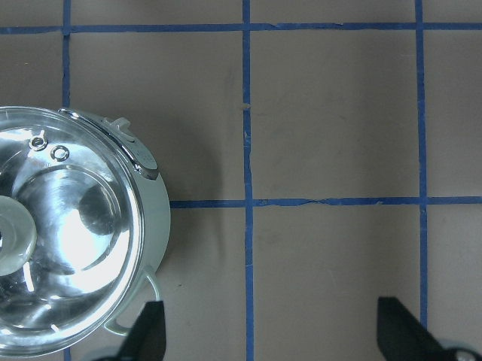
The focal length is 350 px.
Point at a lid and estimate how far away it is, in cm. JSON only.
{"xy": [83, 249], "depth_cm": 40.4}
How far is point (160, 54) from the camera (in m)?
0.47
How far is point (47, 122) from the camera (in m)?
0.34
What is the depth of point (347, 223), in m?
0.47
